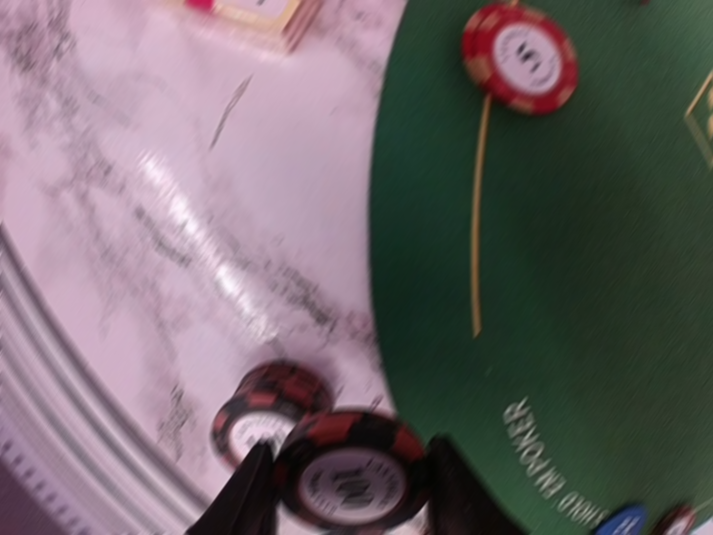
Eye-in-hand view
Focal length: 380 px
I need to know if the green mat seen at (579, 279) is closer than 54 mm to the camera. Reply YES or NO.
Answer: NO.
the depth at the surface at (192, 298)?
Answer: 136 mm.
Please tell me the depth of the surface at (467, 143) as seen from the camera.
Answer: 124 mm.
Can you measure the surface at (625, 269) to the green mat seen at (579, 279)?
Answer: 25 mm.
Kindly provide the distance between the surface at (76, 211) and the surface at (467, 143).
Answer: 154 mm.
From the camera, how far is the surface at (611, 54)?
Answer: 116 mm.
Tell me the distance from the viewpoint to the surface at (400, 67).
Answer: 120 mm.
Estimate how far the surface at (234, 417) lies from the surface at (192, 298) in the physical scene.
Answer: 48 mm.
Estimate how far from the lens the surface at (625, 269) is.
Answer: 132 mm.
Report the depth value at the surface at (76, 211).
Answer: 130 mm.
